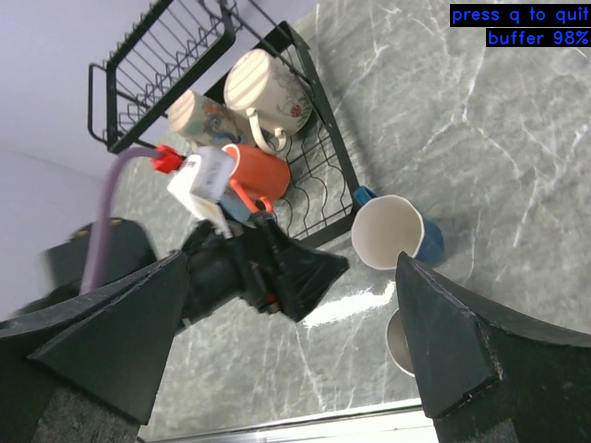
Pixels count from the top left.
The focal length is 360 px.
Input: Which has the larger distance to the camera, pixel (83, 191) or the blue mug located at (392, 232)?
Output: pixel (83, 191)
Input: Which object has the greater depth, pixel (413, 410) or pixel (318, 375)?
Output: pixel (318, 375)
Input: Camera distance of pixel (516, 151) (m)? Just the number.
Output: 0.433
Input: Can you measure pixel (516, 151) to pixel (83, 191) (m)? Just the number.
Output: 1.063
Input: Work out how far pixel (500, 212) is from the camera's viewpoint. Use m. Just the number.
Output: 0.429
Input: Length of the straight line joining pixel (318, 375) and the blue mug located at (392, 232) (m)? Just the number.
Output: 0.256
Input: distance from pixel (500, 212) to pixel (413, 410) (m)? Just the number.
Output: 0.262
